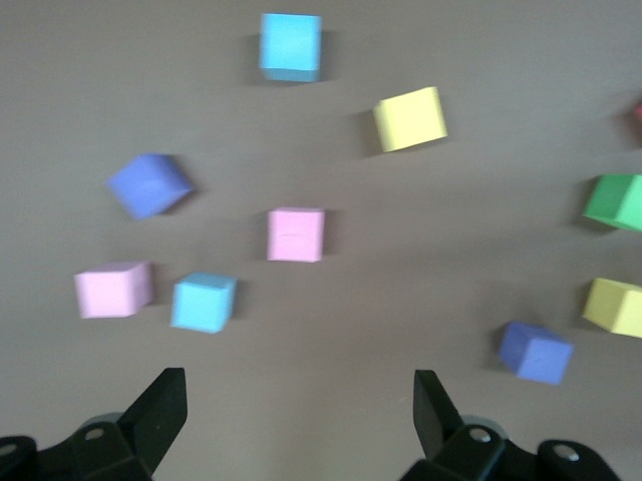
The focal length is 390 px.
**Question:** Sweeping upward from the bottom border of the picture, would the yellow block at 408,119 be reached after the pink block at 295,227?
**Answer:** yes

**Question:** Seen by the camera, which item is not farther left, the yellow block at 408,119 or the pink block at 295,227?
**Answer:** the yellow block

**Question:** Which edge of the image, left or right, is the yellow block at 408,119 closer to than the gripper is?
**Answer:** right

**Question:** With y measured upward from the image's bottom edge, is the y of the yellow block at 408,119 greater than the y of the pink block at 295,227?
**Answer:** yes

